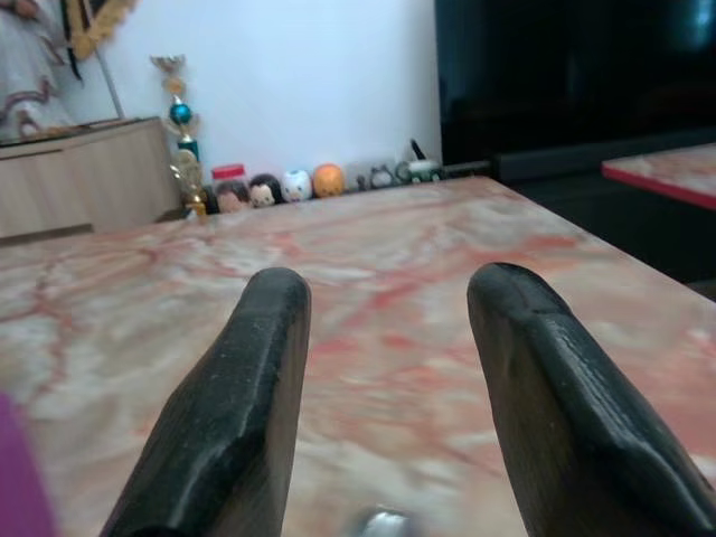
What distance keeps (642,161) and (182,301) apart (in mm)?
812

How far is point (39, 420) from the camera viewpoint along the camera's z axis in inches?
13.14

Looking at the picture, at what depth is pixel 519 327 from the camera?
0.252 feet

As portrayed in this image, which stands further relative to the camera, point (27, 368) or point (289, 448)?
point (27, 368)

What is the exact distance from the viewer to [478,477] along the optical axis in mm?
239

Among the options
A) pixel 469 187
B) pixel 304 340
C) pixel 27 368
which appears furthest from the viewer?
pixel 469 187

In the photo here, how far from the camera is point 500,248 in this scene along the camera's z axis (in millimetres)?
517

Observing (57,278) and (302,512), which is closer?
(302,512)

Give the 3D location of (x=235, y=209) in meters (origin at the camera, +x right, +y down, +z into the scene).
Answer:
(-0.391, -0.177, 1.377)

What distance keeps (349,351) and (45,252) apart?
2.242 feet

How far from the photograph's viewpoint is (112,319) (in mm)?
478

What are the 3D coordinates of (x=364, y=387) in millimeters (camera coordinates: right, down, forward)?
(0, 85, 320)

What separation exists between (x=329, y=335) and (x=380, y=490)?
0.169 metres

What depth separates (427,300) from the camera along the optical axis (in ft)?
1.394

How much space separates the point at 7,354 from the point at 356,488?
15.64 inches

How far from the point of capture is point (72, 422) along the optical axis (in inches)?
12.81

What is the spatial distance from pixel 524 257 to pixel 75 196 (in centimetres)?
88.0

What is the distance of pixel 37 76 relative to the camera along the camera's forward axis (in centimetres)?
113.1

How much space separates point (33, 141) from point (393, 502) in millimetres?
985

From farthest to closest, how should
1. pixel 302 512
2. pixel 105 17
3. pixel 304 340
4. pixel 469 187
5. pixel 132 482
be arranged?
pixel 105 17
pixel 469 187
pixel 302 512
pixel 304 340
pixel 132 482

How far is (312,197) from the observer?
1.478 meters

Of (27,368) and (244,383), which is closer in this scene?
(244,383)

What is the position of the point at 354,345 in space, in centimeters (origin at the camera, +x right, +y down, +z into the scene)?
(-0.8, 6.3, 37.3)
